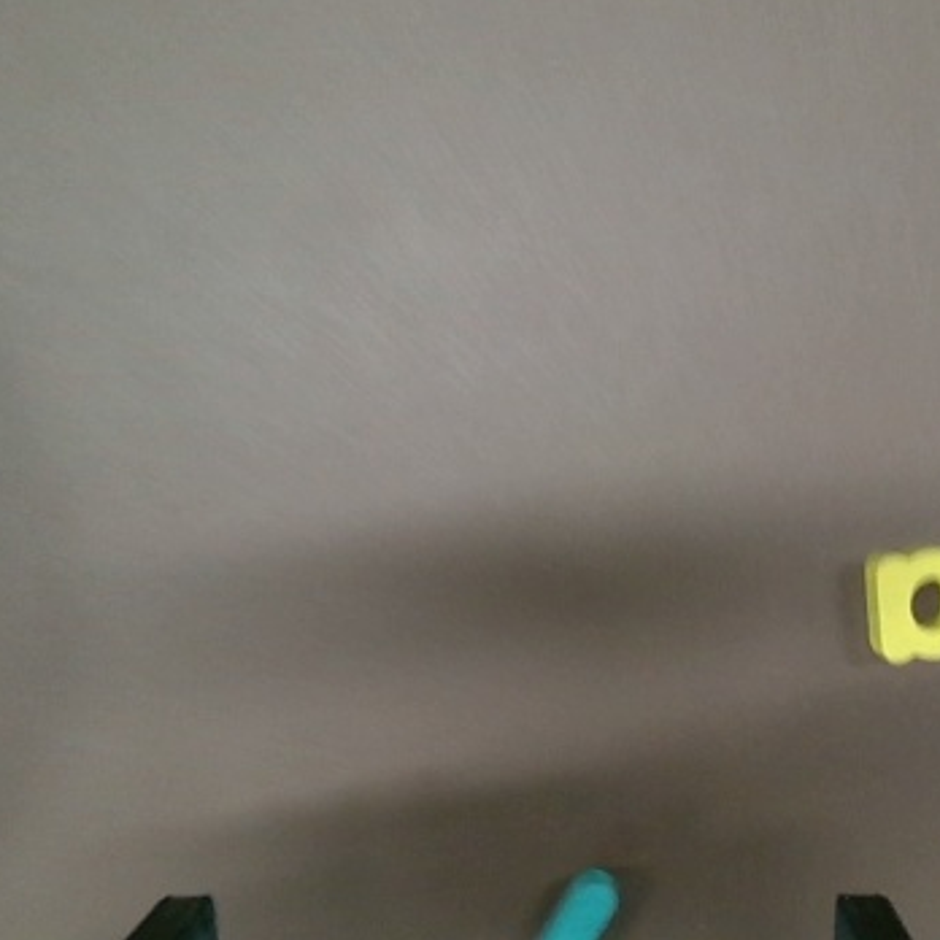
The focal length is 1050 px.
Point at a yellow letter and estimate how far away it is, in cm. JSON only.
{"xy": [900, 638], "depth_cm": 23.7}
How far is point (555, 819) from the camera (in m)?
0.241
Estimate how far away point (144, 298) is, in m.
0.222
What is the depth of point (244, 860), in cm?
23.6
